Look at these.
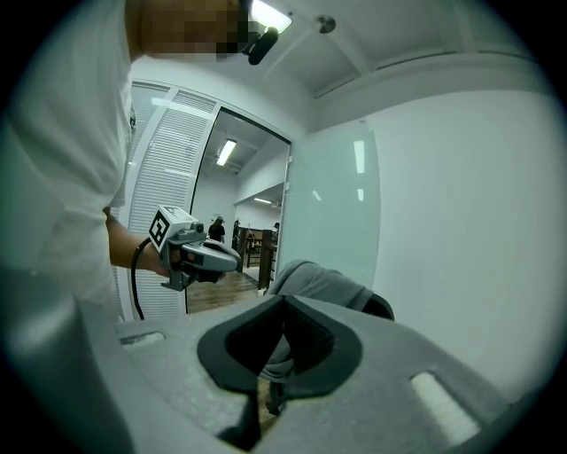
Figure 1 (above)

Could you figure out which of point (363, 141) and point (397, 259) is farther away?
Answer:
Point (363, 141).
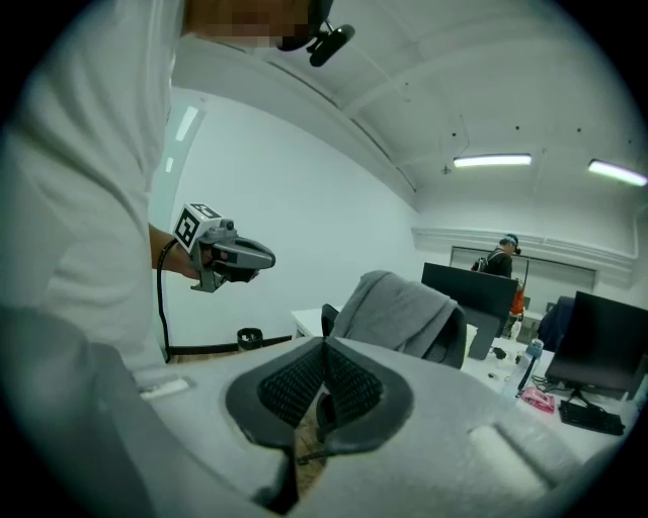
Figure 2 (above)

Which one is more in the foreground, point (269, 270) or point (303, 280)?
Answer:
Point (269, 270).
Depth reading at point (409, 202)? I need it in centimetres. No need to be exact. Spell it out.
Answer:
Three hundred sixty-two centimetres.
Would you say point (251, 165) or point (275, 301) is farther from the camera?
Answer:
Point (275, 301).
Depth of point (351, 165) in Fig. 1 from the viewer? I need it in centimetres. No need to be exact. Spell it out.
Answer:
One hundred thirteen centimetres.
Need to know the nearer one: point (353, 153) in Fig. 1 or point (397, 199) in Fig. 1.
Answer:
Point (397, 199) in Fig. 1.
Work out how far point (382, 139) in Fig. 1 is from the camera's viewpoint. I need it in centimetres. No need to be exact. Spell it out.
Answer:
Ninety-seven centimetres.
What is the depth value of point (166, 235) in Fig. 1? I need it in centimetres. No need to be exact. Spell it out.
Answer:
Twenty centimetres.
